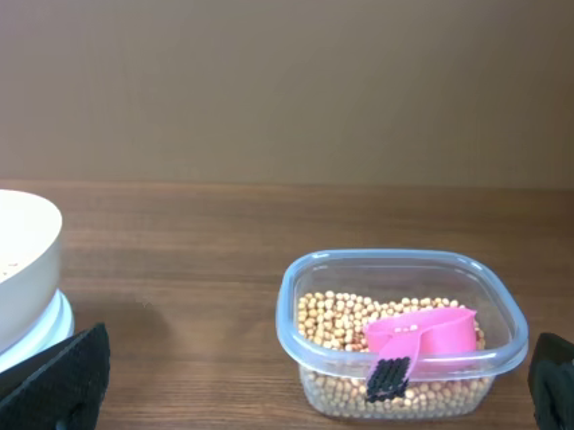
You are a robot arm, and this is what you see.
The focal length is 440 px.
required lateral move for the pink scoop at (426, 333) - right
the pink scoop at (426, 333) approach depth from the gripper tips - 13.2 cm
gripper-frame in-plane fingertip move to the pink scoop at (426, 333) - right by 6.3 cm; down by 11.5 cm
